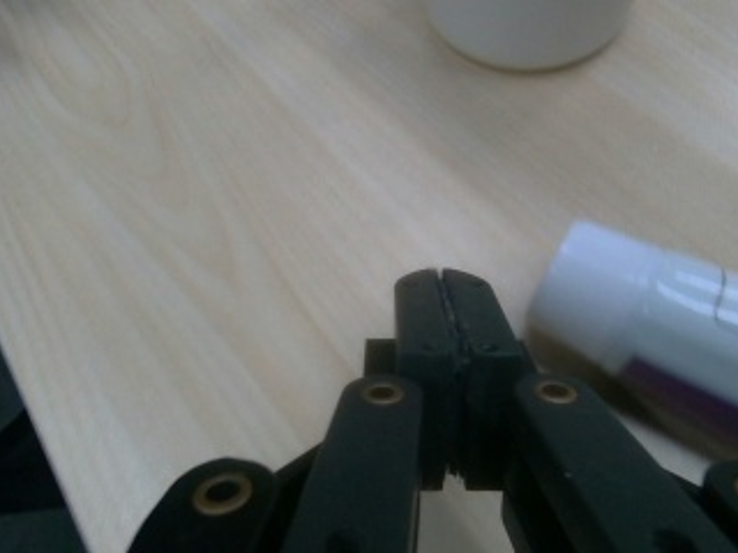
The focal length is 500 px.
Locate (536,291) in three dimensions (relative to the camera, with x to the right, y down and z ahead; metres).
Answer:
(0.040, 0.004, 0.118)

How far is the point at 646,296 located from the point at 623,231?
0.122ft

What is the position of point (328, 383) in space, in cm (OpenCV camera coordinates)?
(-1.0, 2.7, 12.6)

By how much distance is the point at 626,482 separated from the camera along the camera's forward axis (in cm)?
5.3

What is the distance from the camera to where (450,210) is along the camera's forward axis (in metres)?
0.142

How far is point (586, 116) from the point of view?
15.1cm

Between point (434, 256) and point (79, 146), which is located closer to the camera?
point (434, 256)

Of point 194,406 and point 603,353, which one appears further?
point 194,406

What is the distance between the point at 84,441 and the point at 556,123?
15.8 cm

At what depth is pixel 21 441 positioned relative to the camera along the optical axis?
22.6 centimetres

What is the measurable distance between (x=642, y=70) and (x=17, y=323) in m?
0.203

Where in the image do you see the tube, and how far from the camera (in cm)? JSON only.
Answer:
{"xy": [711, 335], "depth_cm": 9.5}

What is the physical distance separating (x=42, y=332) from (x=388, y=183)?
0.106 m

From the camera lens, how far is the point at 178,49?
0.185 meters

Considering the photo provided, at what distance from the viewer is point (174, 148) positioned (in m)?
0.165

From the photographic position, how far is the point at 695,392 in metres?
0.098

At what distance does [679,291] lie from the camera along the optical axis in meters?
0.099

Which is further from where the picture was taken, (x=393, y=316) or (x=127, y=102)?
(x=127, y=102)
